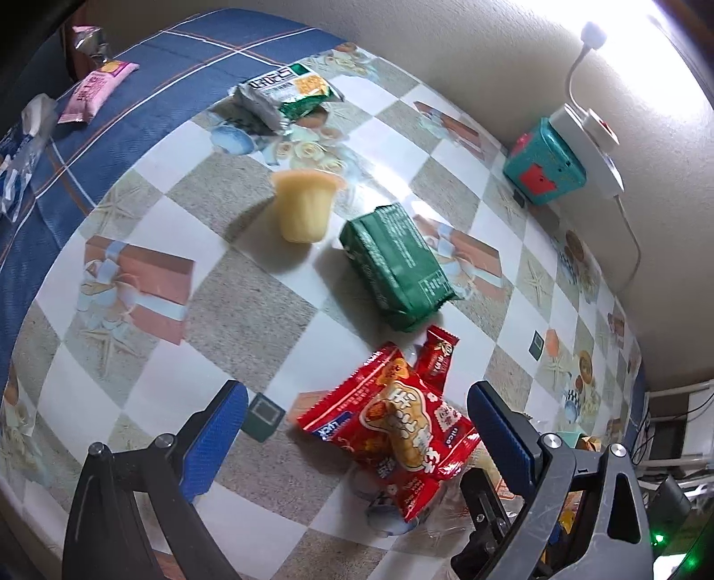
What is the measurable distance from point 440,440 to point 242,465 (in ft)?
0.363

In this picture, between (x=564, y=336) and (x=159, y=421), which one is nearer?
(x=159, y=421)

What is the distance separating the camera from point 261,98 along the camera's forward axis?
15.5cm

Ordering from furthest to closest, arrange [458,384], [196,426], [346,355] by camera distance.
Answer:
[458,384] → [346,355] → [196,426]

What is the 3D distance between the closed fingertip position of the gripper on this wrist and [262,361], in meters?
0.053

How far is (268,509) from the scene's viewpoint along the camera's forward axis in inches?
4.88

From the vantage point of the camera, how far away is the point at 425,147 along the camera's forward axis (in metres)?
0.229

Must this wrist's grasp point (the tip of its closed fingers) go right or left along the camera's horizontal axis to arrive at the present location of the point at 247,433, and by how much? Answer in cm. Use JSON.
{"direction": "left", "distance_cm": 6.0}

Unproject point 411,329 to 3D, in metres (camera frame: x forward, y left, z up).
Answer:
(0.162, -0.033, -0.014)

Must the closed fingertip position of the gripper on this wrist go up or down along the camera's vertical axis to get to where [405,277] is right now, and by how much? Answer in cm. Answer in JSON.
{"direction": "up", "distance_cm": 5.2}

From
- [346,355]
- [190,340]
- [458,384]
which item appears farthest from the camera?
[458,384]

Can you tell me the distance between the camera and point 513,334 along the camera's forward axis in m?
0.213

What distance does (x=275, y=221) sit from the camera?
0.164 m

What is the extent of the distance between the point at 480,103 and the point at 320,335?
34.9 cm

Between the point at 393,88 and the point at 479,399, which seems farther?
the point at 393,88

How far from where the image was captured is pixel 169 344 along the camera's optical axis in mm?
127

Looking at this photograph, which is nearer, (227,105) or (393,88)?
(227,105)

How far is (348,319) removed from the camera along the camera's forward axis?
0.166 m

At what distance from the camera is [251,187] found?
163 mm

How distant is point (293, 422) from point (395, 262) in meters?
0.109

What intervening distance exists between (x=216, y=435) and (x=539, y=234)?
1.153 ft

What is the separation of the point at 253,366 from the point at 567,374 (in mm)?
313

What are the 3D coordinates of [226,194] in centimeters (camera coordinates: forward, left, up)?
(15.6, 8.5, 7.4)

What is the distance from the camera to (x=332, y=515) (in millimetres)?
135

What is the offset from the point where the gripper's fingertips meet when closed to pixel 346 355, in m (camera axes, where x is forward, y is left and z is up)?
(0.031, 0.005, 0.006)

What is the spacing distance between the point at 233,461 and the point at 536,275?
1.018ft

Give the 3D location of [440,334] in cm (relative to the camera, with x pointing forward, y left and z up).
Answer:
(17.2, -5.5, -1.8)
